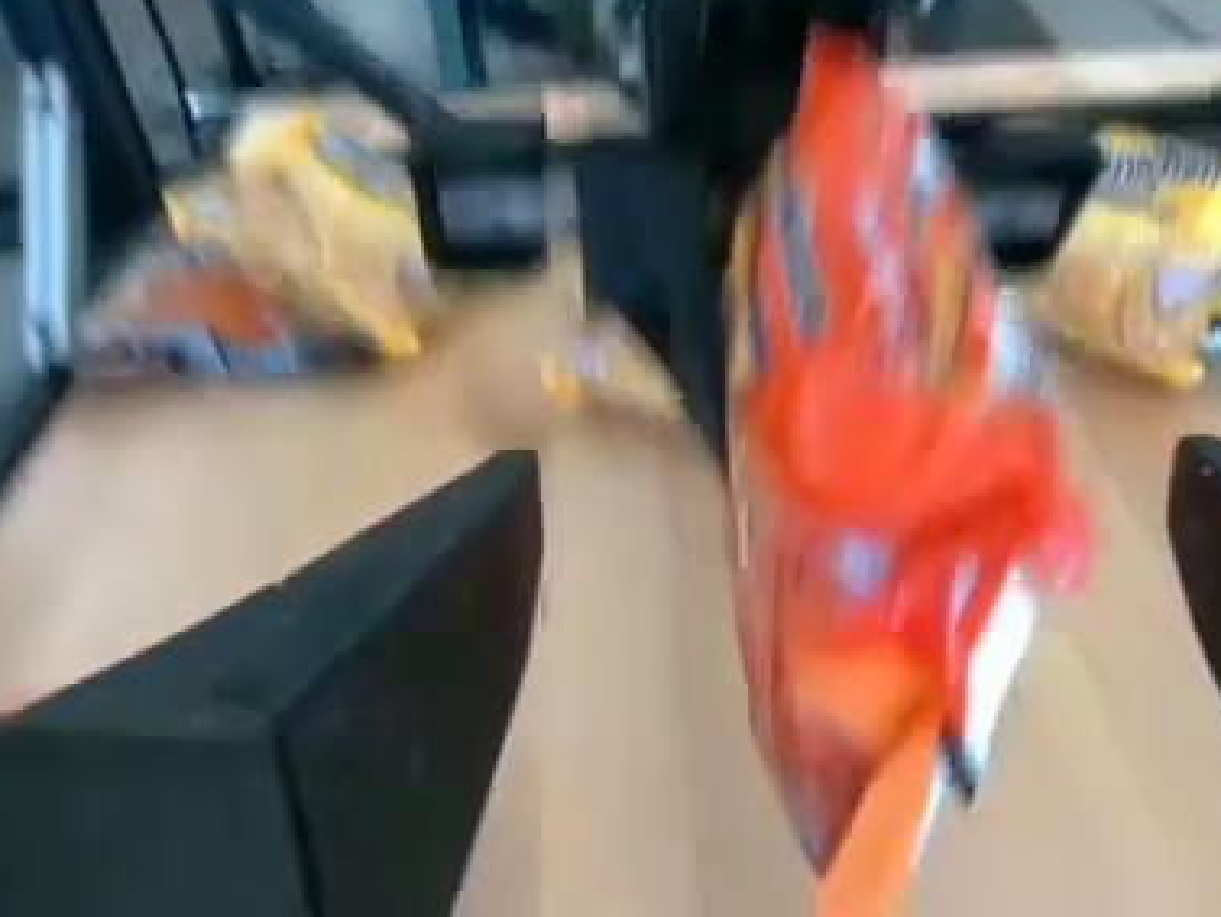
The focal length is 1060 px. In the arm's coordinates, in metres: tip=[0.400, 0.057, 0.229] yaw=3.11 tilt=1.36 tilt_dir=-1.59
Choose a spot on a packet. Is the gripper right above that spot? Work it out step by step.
Packet: pixel (882, 452)
Spot straight below the gripper: below the picture
Offset right in the picture ≈ 0.006 m
Offset up in the picture ≈ 0.026 m
Picture right, in the arm's axes = (cos(yaw), sin(yaw)) = (cos(3.11), sin(3.11)) = (-1.000, 0.032)
Picture up, in the arm's axes = (-sin(yaw), cos(yaw)) = (-0.032, -1.000)
Move = offset right × picture right + offset up × picture up = 0.006 × (-1.000, 0.032) + 0.026 × (-0.032, -1.000) = (-0.007, -0.026) m
Goal = tip + move = (0.400, 0.057) + (-0.007, -0.026) = (0.393, 0.031) m
Distance to move = √((-0.007)² + (-0.026)²) = 0.027 m
Lined up (within 0.02 m)? 0.027 ≥ 0.02, so no
